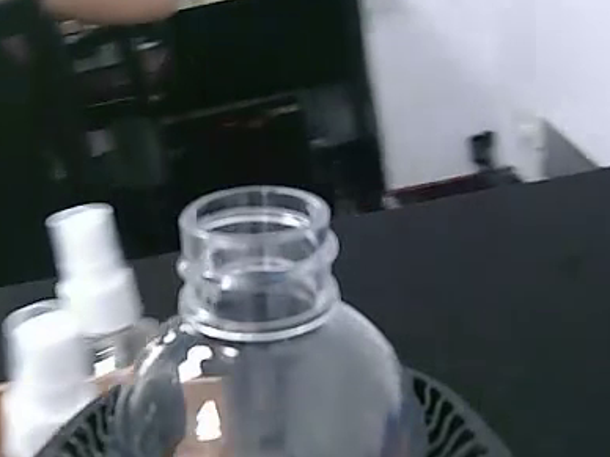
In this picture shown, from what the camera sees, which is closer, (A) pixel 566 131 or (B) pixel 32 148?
(B) pixel 32 148

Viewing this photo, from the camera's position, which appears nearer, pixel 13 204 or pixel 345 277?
pixel 345 277

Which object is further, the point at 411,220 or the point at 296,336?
the point at 411,220

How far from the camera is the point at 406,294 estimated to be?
0.38m

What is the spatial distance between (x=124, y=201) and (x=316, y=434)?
904 millimetres

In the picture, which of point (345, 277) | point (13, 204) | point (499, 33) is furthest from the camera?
point (499, 33)

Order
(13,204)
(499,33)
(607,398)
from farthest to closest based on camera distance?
(499,33), (13,204), (607,398)

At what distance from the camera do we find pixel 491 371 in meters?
0.32

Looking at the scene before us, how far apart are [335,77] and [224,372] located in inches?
66.32

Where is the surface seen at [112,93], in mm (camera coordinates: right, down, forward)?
(-362, -254, 1347)

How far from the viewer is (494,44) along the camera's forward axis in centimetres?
148.7

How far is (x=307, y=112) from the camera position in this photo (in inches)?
69.66

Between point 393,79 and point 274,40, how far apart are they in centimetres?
30.0

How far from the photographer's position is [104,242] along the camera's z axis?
0.23 meters

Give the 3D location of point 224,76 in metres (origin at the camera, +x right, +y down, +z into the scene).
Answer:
(-0.192, -0.361, 1.701)

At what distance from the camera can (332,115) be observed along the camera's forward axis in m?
1.77

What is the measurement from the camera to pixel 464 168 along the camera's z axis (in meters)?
1.80

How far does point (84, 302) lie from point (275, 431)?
15.3 cm

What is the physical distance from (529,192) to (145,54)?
3.528 feet

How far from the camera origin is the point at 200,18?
1.63 metres

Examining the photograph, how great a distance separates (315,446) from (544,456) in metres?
0.21

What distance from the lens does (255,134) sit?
1.69 metres

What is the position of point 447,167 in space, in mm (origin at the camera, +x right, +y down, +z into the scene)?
(361, -155, 1815)
